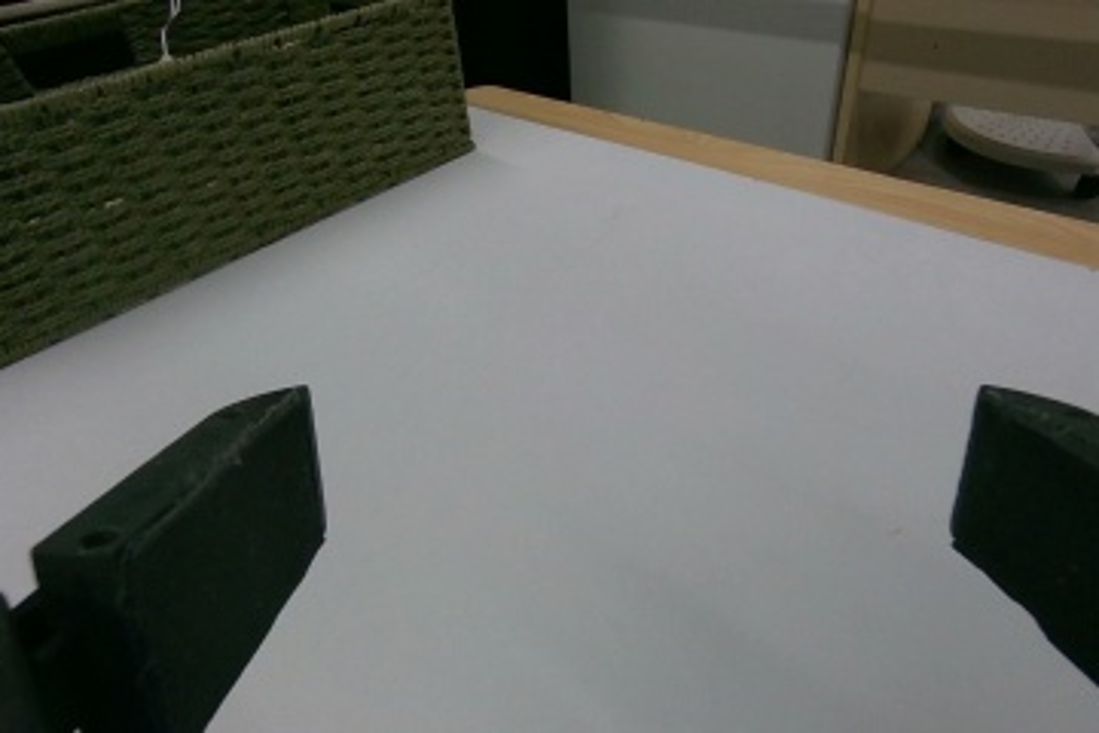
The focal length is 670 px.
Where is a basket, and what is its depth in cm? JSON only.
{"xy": [126, 178], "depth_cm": 36.8}
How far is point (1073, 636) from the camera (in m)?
0.07
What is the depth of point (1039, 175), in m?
1.66
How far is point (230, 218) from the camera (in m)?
0.42
